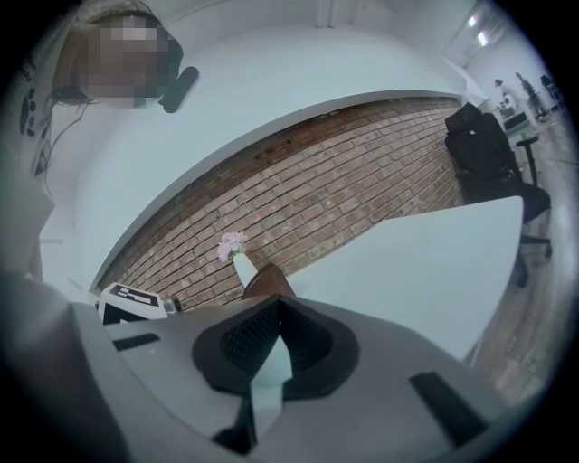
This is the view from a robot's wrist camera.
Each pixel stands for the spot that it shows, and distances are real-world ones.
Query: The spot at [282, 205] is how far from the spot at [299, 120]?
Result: 47.8 centimetres
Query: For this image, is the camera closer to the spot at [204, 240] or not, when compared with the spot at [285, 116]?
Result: Nope
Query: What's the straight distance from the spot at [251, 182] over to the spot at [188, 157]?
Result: 34.2 centimetres
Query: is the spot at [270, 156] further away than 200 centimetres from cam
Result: Nope
